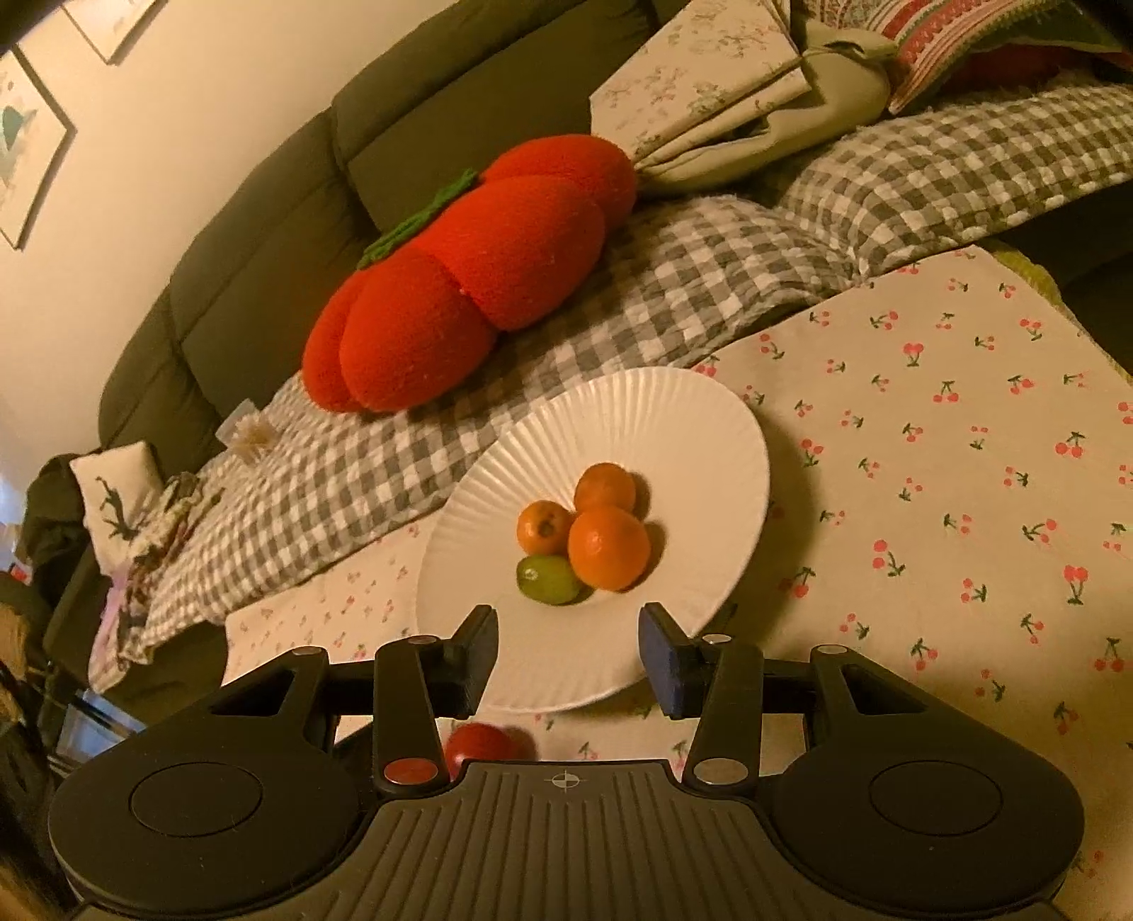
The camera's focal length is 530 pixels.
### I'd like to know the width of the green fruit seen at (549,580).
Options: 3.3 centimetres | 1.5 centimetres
3.3 centimetres

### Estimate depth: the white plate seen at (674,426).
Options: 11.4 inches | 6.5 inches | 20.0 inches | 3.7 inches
11.4 inches

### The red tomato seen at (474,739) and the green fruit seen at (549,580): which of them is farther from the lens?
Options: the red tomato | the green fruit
the green fruit

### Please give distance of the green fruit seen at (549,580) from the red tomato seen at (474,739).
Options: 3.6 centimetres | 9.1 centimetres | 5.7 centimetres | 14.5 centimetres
9.1 centimetres

